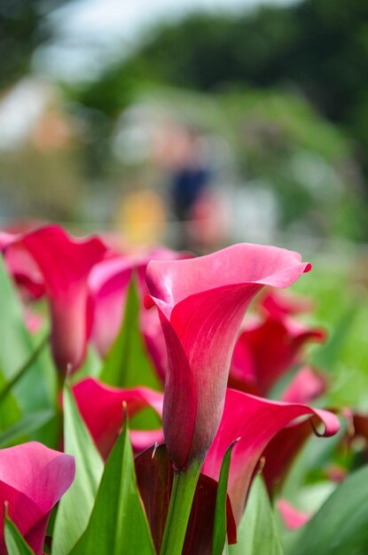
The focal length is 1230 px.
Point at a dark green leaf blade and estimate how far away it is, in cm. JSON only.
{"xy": [222, 505], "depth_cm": 57.2}
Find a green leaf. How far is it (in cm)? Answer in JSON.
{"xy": [118, 510], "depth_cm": 58.8}
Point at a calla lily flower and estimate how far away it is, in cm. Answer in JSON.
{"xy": [207, 332], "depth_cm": 56.6}
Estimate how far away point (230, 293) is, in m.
0.549
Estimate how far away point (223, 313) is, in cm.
56.1
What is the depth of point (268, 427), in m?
0.620
